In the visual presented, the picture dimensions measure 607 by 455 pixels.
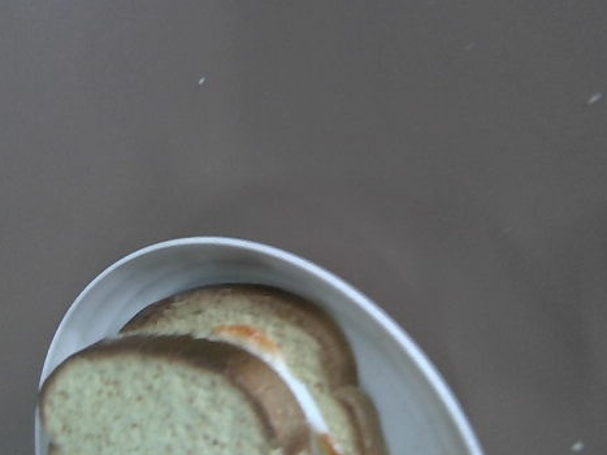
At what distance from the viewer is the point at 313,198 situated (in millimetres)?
227

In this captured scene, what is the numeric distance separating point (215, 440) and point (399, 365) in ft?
0.219

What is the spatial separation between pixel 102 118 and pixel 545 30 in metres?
0.184

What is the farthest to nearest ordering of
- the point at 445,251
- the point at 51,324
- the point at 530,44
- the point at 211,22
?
the point at 51,324, the point at 211,22, the point at 445,251, the point at 530,44

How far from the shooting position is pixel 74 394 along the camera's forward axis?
0.213 metres

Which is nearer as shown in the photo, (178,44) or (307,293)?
(307,293)

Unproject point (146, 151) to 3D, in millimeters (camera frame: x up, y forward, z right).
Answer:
(33, 258, -69)

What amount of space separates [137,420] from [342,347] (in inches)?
2.94

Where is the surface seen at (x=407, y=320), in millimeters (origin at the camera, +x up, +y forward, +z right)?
(-33, 218, 37)

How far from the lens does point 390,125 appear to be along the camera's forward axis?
211 mm

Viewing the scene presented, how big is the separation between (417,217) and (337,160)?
3.6 centimetres

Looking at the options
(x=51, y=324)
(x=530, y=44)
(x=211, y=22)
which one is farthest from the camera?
(x=51, y=324)

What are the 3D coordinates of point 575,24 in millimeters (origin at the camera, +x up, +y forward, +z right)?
(61, 183, 81)

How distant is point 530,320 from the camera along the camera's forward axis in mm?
201

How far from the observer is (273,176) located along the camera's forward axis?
233mm

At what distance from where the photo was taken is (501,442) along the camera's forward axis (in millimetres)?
210

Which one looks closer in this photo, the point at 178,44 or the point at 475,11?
the point at 475,11

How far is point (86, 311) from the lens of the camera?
0.252 meters

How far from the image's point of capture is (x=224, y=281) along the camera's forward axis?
0.772ft

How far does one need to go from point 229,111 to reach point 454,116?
0.088m

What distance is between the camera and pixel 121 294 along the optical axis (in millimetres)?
251

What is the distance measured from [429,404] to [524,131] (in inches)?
3.72

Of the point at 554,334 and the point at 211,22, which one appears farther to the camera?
the point at 211,22
